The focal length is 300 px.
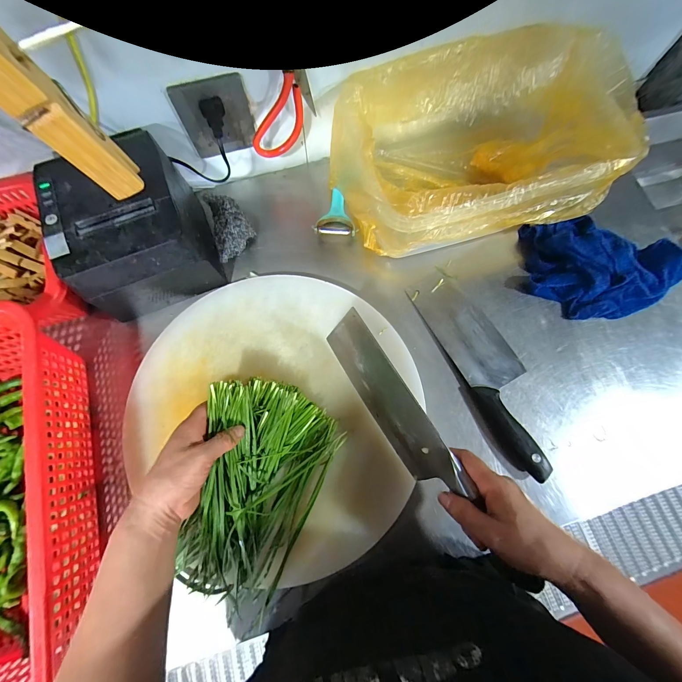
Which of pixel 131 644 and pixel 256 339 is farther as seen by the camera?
pixel 256 339

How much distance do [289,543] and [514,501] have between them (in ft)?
0.791

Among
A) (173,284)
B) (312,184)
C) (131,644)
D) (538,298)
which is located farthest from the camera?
(312,184)

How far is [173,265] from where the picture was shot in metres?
0.360

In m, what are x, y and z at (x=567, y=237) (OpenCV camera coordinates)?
(0.308, -0.141, 0.415)

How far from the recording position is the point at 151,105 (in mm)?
364

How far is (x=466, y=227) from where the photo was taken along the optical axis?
0.385 metres

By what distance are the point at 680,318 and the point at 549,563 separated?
0.420 metres

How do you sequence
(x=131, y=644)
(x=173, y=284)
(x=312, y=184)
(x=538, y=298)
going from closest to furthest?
(x=131, y=644)
(x=173, y=284)
(x=538, y=298)
(x=312, y=184)

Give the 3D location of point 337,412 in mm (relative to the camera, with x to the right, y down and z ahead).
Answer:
(-4, 89, 379)

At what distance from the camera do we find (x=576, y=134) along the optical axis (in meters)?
0.412

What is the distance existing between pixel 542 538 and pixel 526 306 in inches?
11.75

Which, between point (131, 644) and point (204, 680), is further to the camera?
point (204, 680)

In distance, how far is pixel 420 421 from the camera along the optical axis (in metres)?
0.313

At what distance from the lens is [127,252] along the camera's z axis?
33.0 centimetres

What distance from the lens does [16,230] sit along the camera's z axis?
1.333 ft

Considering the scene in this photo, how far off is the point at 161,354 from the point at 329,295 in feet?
0.766

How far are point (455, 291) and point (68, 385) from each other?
509 millimetres

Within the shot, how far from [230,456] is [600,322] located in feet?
1.685

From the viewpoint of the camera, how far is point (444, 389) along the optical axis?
0.409 metres

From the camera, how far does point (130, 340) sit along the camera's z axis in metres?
0.423

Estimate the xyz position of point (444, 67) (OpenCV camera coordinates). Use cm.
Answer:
(13.7, -36.2, 40.2)
